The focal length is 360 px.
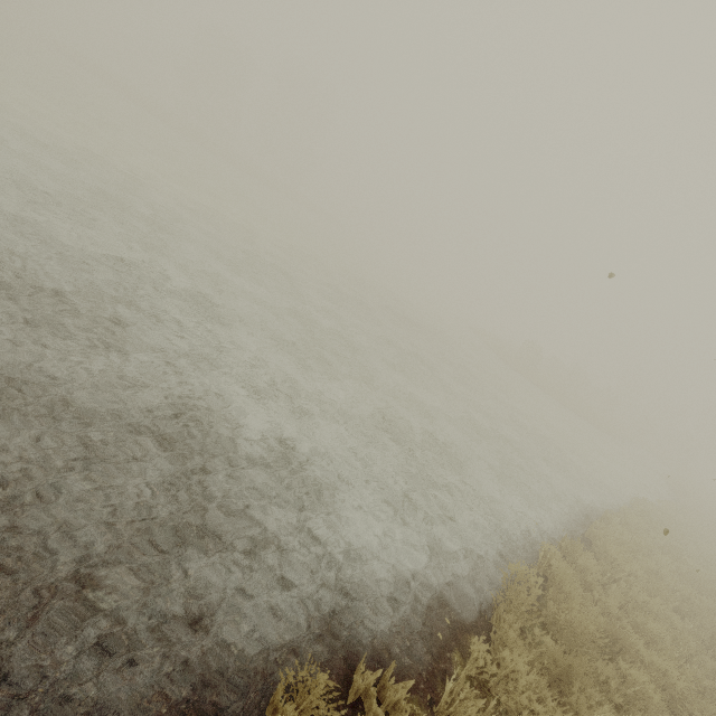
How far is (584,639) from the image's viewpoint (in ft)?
18.0

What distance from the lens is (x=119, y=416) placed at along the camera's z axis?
4797mm

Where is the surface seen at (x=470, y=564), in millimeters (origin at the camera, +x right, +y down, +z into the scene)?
(1989, 3651, 6332)

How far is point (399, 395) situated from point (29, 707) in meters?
9.66

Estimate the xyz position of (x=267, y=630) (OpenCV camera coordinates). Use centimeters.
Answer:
(-92, 279, 366)

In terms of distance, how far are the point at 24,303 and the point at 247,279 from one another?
23.7ft

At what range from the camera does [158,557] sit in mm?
3658

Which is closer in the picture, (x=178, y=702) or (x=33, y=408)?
(x=178, y=702)

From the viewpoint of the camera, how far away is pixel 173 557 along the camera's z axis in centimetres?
374

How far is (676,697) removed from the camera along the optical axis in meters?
5.80

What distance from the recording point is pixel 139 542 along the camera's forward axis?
3.68 metres

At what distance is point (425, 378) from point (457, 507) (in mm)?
7103

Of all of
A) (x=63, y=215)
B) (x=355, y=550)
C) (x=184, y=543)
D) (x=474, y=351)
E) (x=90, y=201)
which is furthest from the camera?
(x=474, y=351)

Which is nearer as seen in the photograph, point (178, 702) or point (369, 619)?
point (178, 702)

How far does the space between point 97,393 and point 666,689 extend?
10084 mm

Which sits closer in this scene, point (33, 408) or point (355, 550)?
point (33, 408)

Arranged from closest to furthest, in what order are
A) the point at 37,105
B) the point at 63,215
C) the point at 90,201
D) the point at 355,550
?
the point at 355,550, the point at 63,215, the point at 90,201, the point at 37,105

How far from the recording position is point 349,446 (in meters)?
7.36

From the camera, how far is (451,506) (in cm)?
766
